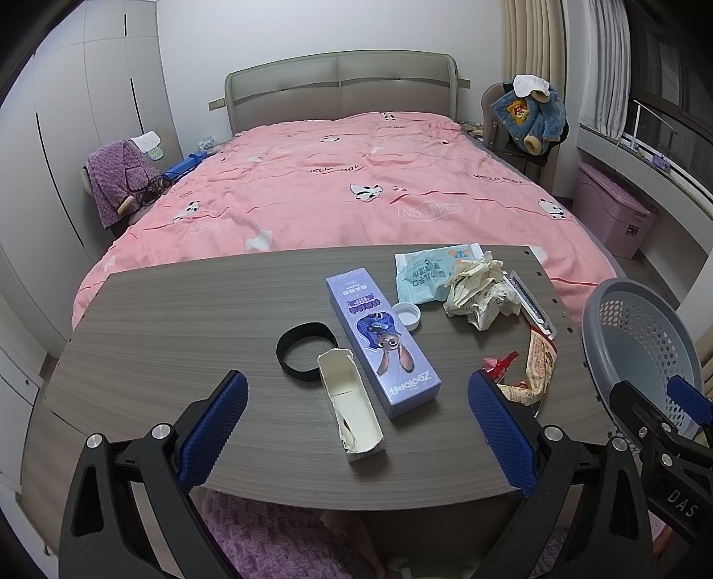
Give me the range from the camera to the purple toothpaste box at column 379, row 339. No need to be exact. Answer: 22 cm
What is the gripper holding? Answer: Nothing
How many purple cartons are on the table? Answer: One
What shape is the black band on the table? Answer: A ring
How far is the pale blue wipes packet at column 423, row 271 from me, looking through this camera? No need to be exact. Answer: 29 cm
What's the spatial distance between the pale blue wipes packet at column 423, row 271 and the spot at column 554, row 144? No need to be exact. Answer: 155 cm
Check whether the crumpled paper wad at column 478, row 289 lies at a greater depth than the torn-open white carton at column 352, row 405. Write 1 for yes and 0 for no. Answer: 1
